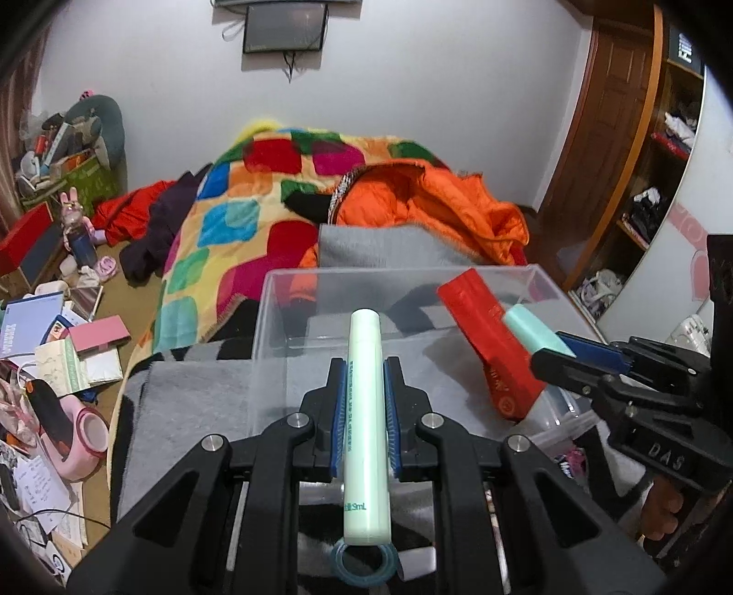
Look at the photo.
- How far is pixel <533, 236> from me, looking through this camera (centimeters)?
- 187.6 centimeters
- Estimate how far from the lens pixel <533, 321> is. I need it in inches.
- 5.9 inches
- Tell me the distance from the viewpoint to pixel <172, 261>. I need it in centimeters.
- 46.9 centimeters
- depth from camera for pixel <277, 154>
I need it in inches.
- 25.2 inches
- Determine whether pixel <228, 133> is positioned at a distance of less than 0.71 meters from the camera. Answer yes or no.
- No
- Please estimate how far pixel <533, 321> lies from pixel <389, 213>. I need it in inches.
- 13.3 inches
